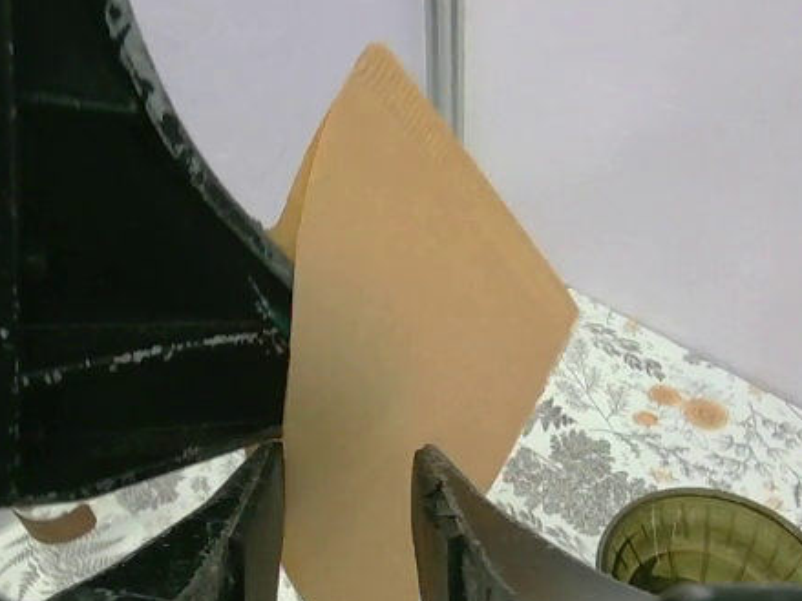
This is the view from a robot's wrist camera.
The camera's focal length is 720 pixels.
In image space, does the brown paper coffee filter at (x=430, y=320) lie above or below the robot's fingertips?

Above

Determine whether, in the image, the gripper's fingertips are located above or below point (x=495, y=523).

Above

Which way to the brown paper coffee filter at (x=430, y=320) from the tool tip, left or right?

Right

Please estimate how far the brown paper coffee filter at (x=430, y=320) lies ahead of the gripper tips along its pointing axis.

2.3 centimeters

